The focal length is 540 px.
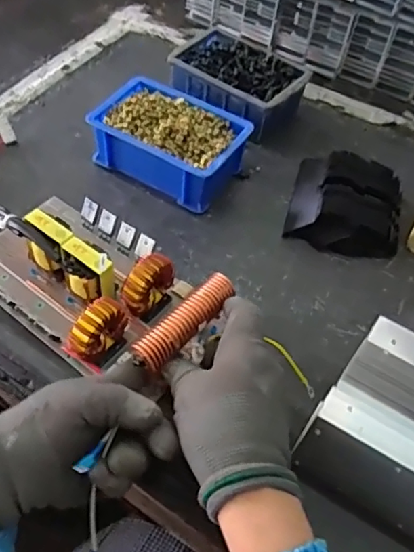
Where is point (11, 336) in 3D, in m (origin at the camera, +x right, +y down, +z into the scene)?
(-0.165, 0.051, 0.443)

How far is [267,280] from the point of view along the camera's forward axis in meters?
0.515

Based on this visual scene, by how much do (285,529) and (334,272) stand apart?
0.279 m

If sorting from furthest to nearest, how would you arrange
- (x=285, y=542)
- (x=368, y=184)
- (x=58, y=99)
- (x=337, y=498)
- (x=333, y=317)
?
(x=58, y=99) > (x=368, y=184) > (x=333, y=317) > (x=337, y=498) > (x=285, y=542)

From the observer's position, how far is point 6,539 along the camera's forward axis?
1.127ft

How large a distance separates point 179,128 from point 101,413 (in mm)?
328

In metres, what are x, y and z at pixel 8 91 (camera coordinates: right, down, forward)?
(-0.246, -0.228, 0.664)

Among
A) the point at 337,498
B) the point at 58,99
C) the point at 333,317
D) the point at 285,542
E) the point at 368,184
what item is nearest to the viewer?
the point at 285,542

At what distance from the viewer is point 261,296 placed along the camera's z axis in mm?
502

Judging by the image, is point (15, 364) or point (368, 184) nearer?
point (15, 364)

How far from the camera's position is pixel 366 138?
0.677m

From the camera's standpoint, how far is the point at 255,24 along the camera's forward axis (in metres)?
0.761

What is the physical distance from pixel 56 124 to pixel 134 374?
1.192 ft

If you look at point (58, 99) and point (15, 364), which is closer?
point (15, 364)

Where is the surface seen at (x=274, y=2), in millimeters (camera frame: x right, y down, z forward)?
(84, -351, 729)

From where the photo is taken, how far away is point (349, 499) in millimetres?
395

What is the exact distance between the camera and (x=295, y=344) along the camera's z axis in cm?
47.8

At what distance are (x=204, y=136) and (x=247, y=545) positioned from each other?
38.6cm

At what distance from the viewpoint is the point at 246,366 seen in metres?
0.343

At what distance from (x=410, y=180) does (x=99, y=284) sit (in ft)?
1.255

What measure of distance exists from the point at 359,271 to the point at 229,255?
0.126 meters

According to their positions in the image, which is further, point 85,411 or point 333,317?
point 333,317

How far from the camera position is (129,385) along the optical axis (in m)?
0.397
